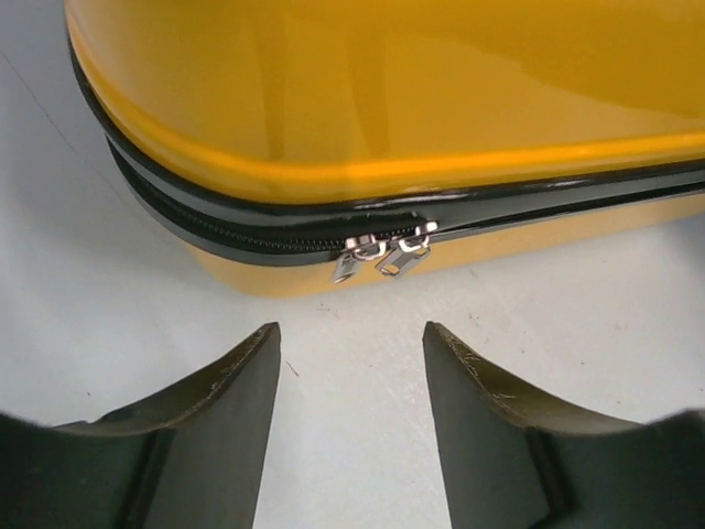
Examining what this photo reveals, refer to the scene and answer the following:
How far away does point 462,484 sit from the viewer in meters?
0.102

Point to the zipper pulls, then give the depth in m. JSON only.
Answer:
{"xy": [380, 251], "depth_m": 0.162}

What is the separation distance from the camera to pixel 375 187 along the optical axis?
137 mm

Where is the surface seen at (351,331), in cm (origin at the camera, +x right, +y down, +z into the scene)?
(-0.2, 3.5, 26.0)

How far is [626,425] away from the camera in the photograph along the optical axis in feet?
0.206

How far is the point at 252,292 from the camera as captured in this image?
0.244m

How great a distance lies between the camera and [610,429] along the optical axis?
59 mm

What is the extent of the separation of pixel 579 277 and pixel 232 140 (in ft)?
0.879

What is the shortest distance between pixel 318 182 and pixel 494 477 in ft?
0.296

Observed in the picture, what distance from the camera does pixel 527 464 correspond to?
0.204ft

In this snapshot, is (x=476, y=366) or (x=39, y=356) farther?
(x=39, y=356)

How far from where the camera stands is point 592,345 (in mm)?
287

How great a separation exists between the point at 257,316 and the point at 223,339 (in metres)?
0.023

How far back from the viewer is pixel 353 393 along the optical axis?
0.251 meters

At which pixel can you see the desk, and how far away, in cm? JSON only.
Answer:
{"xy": [99, 331], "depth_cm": 23.4}

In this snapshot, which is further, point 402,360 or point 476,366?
point 402,360

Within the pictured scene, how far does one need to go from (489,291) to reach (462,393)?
0.642ft

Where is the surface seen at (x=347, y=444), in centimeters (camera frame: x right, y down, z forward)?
(-0.5, 9.7, 24.3)

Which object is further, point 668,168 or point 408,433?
point 408,433
